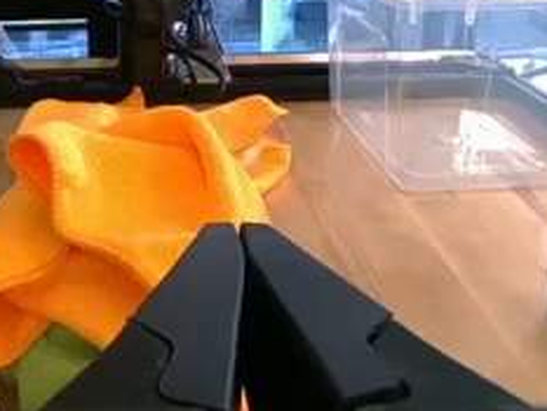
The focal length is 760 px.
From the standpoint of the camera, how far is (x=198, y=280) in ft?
0.280

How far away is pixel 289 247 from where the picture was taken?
0.098 m

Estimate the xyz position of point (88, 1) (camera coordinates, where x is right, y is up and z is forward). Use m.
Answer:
(-0.267, 0.293, 1.051)

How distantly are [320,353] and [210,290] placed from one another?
0.016 m

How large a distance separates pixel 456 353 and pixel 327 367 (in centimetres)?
36.0

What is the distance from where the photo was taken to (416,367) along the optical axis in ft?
0.228

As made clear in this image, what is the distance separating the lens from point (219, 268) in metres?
0.089

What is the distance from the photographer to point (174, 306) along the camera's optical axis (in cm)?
7.8

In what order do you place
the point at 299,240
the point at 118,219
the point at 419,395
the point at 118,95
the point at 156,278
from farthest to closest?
the point at 118,95 > the point at 299,240 > the point at 118,219 > the point at 156,278 > the point at 419,395

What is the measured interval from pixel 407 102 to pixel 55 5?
0.682m

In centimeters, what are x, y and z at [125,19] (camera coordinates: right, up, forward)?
(-14.5, 18.1, 72.1)

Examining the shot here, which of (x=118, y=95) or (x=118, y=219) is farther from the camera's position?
(x=118, y=95)

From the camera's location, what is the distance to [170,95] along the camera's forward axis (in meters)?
0.758

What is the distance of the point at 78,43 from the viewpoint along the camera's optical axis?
1.008 m

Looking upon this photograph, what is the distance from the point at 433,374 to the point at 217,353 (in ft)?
0.060

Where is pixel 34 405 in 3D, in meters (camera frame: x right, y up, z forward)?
(-0.102, -0.085, 0.323)

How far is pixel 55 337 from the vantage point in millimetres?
325

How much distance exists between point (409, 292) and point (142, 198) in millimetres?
183

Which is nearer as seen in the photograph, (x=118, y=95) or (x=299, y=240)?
(x=299, y=240)

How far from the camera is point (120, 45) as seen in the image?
0.749 m

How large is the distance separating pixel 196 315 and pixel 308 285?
0.015 m

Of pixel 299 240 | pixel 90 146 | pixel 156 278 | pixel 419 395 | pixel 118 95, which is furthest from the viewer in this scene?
pixel 118 95
